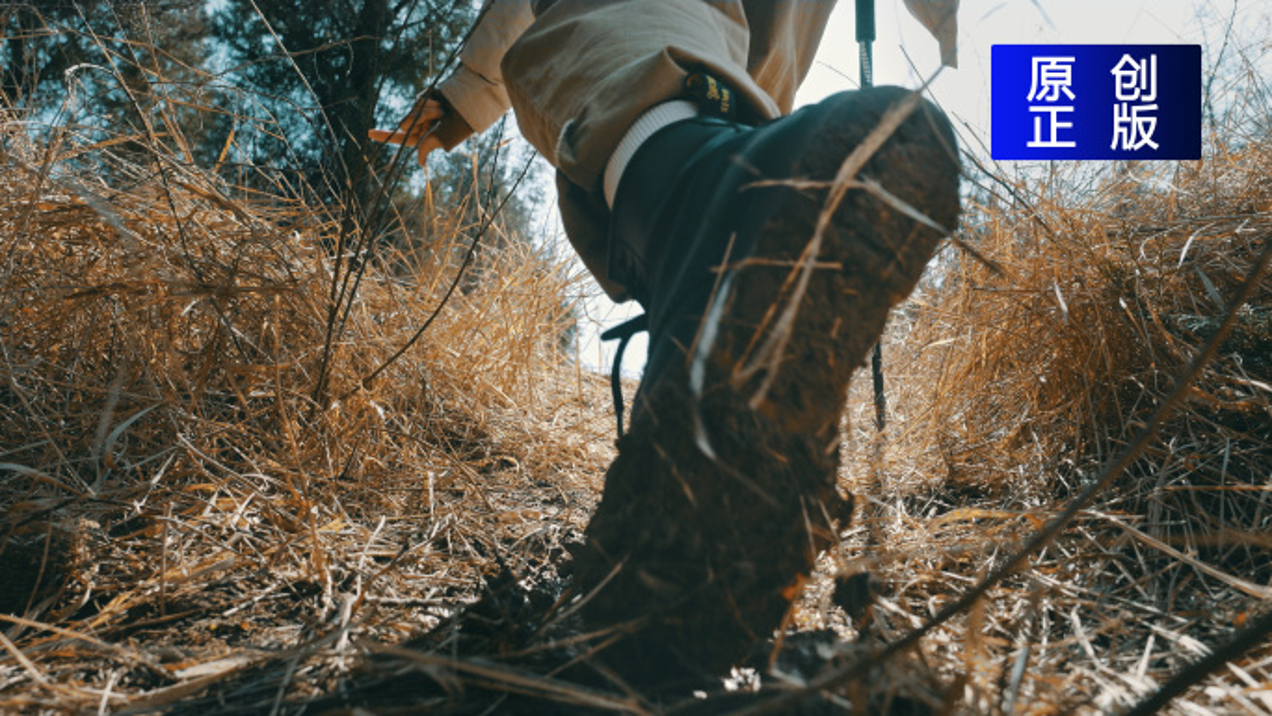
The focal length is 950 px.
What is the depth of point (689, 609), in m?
0.410
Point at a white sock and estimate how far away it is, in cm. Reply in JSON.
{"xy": [640, 136], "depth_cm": 57.1}
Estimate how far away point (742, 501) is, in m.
0.409
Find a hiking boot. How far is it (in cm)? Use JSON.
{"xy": [748, 367], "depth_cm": 41.3}
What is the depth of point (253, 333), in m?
0.827
